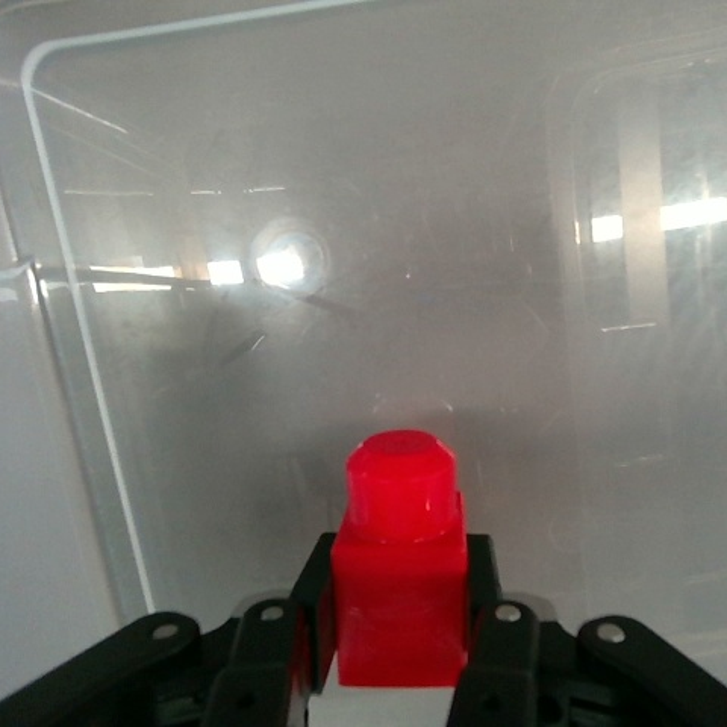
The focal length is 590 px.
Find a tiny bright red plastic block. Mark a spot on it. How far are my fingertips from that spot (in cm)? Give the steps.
Where the fingertips would meet: pixel (404, 592), depth ≈ 16.4 cm
Tiny bright red plastic block: pixel (400, 541), depth ≈ 13.5 cm
Ahead = object depth − fingertip depth = 13.5 − 16.4 = -2.9 cm
Right of the fingertips ≈ 0.1 cm
Down from the fingertips ≈ -2.3 cm
Total distance = √(ahead² + right² + down²) = √((-2.9)² + 0.1² + (-2.3)²) = 3.7 cm
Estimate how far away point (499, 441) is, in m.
0.171
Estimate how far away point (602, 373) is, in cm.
16.7
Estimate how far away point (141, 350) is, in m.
0.169
